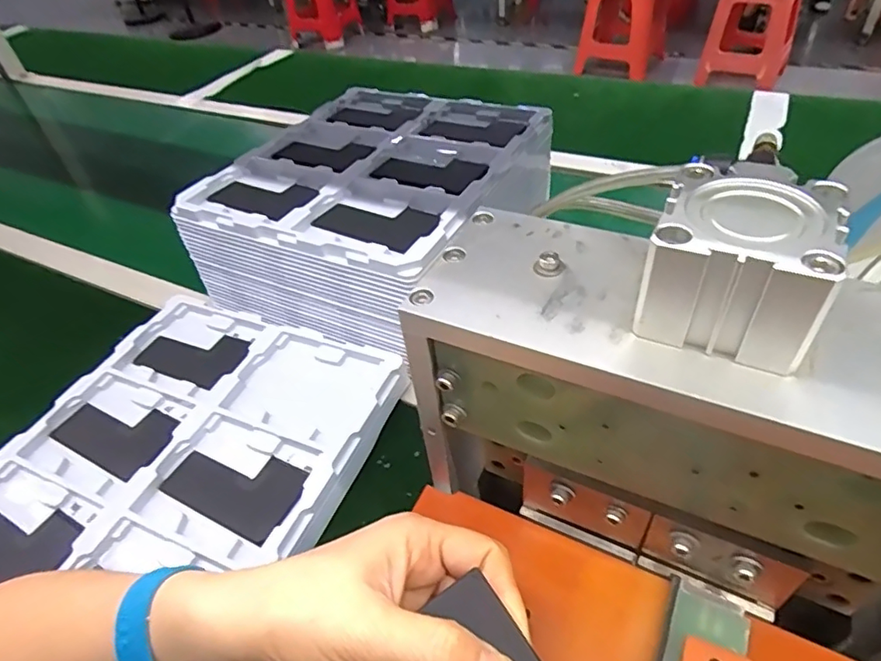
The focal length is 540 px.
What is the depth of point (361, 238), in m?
0.54
